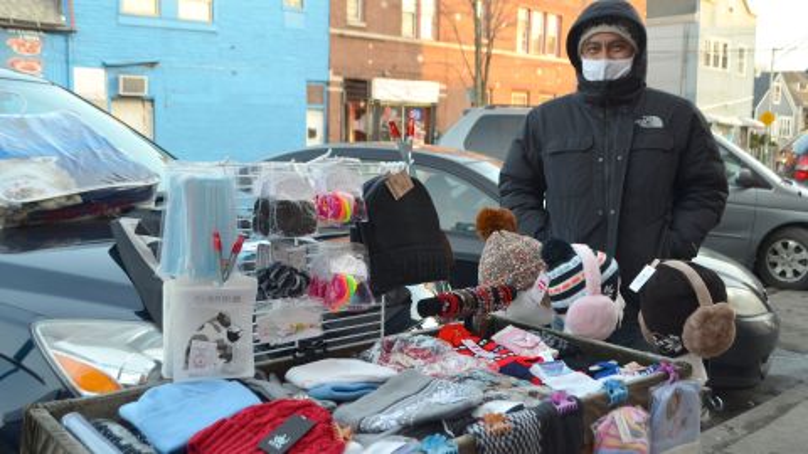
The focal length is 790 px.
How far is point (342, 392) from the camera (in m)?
1.903
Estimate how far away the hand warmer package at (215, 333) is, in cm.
184.0
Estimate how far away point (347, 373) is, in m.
2.006
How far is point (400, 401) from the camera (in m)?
1.775
